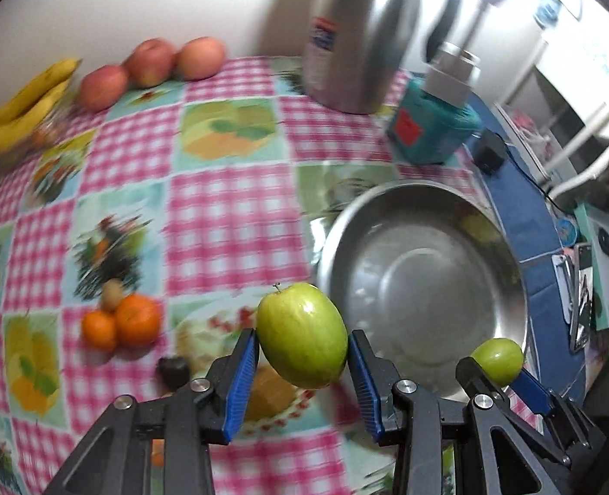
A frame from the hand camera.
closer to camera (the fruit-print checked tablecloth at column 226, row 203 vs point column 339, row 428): point column 339, row 428
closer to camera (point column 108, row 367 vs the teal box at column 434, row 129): point column 108, row 367
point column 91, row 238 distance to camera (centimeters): 20.4
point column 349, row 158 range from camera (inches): 10.9
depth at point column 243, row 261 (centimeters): 21.8
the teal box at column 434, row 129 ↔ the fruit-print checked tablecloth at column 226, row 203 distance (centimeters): 22.4
